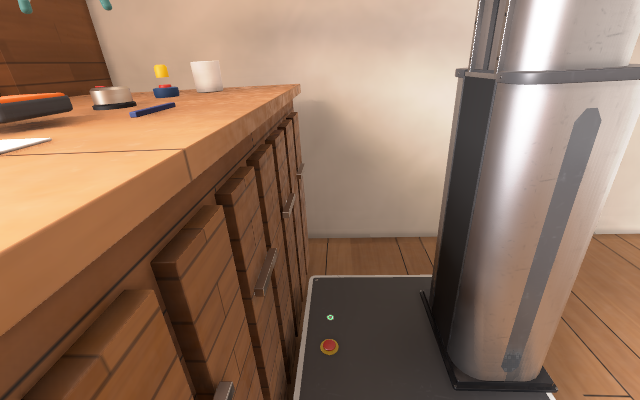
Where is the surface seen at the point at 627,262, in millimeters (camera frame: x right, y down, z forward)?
(1445, 294, 1396)

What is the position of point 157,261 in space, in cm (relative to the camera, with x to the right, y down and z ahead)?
(-15.8, 6.0, 28.8)

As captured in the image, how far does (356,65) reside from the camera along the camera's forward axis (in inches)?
52.58

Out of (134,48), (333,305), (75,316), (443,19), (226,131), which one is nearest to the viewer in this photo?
(75,316)

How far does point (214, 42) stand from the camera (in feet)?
4.36

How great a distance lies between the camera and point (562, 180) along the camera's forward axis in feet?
1.50

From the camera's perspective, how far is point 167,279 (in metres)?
0.29

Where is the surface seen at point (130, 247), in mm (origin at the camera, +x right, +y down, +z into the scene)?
(-167, 42, 262)

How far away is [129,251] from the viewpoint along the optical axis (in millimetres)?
260

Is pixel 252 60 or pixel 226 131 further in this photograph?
pixel 252 60

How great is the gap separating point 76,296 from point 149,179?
96 millimetres

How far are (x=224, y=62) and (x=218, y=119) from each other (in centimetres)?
106.9

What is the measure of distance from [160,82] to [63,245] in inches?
59.39

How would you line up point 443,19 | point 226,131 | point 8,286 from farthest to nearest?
point 443,19
point 226,131
point 8,286

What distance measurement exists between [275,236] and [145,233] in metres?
0.44

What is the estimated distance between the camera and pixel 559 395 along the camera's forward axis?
87.6cm

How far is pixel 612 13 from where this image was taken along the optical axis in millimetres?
386

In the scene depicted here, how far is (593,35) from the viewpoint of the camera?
1.303 feet

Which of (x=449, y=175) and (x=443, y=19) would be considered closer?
(x=449, y=175)

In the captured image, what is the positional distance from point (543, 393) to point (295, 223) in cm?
76.1

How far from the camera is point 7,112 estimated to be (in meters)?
0.43

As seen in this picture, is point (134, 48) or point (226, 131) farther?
point (134, 48)

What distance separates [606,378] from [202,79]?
1581mm
